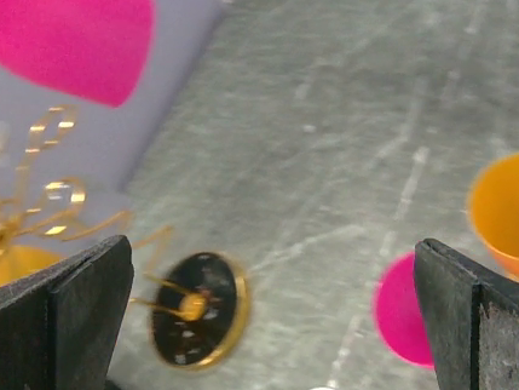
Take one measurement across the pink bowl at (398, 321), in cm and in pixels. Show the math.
Actual size ≈ 6.6 cm
Edges: (390, 267), (407, 361)
Size in pixels = √((407 − 390)² + (361 − 267)²) = 96 px
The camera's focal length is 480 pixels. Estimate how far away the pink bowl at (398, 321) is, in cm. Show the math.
Depth = focal length × actual size ÷ size in pixels = 480 × 6.6 ÷ 96 = 33.0 cm
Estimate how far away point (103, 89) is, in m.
0.293
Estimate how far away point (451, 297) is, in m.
0.118
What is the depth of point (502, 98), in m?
0.555
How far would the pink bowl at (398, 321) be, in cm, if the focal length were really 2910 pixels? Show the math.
Depth = focal length × actual size ÷ size in pixels = 2910 × 6.6 ÷ 96 = 200.1 cm
